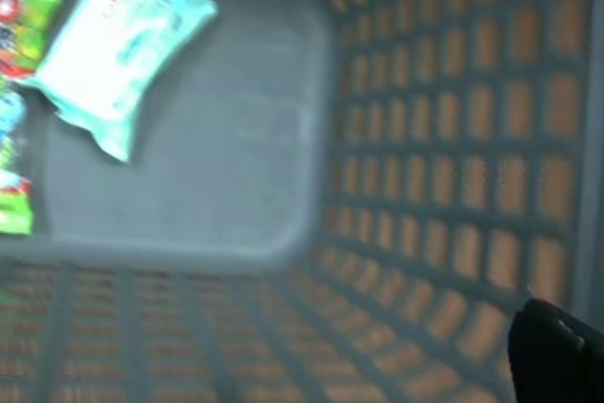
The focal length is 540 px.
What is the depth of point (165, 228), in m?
0.38
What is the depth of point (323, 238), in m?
0.39
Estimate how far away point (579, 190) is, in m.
0.21
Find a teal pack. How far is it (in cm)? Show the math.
Location: (137, 19)
Endpoints: (69, 18), (156, 74)
Size in the image = sqrt((156 - 69)^2 + (74 - 18)^2) = 103 px
Actual size: about 6.8 cm
Distance = focal length * actual size / size in the image = 540 * 6.8 / 103 = 35.7 cm
